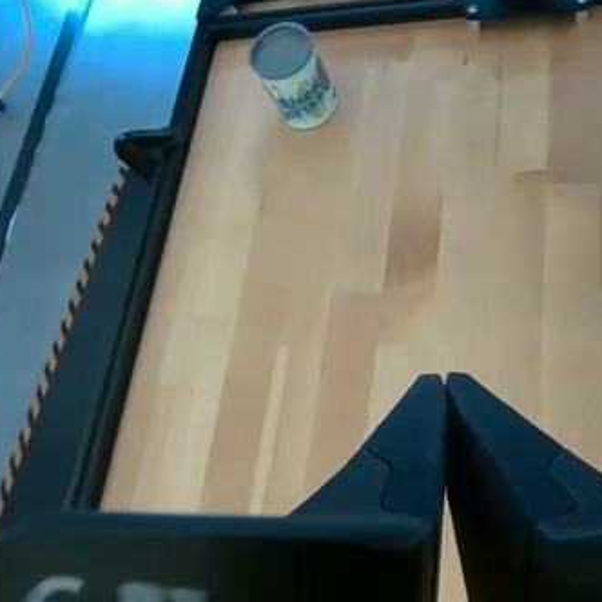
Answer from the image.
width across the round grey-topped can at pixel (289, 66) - 5.9 centimetres.
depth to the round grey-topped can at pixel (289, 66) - 55.0 centimetres.
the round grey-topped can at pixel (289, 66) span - 10.4 centimetres.
